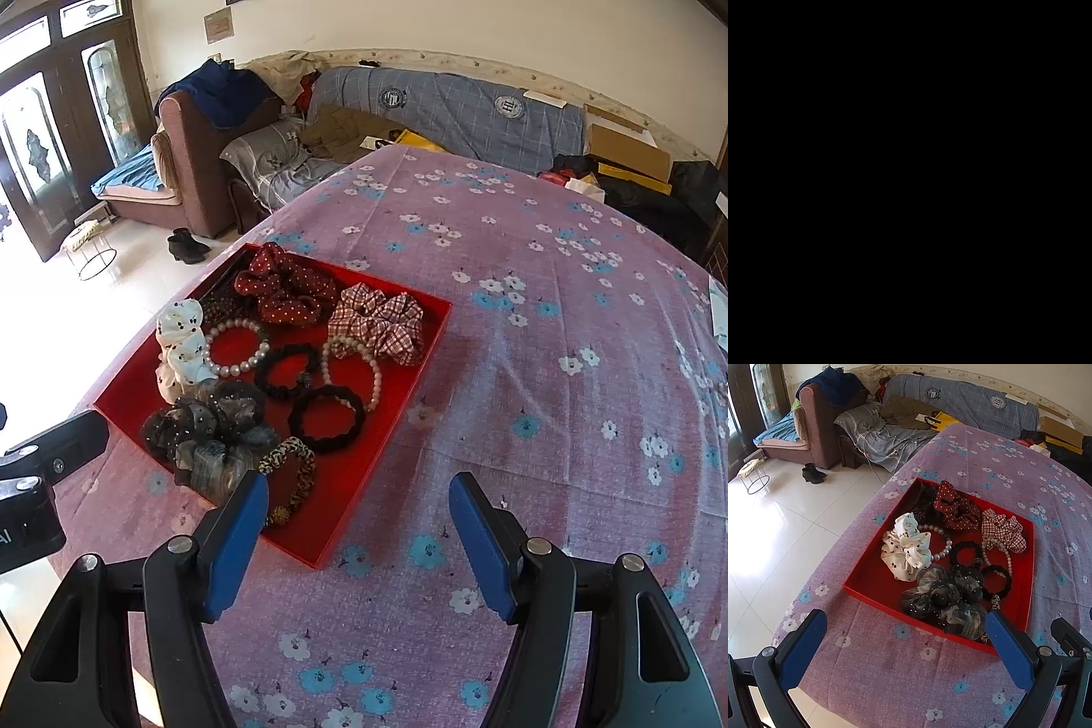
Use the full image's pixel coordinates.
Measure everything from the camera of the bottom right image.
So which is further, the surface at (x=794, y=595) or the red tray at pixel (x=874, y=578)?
surface at (x=794, y=595)
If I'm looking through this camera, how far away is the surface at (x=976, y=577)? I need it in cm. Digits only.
21.8
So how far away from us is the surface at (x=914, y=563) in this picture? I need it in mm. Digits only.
235
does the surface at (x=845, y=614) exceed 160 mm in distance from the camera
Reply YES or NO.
YES.
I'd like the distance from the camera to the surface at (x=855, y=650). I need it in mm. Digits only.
199
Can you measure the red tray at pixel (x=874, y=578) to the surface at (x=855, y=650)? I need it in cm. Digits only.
9.9
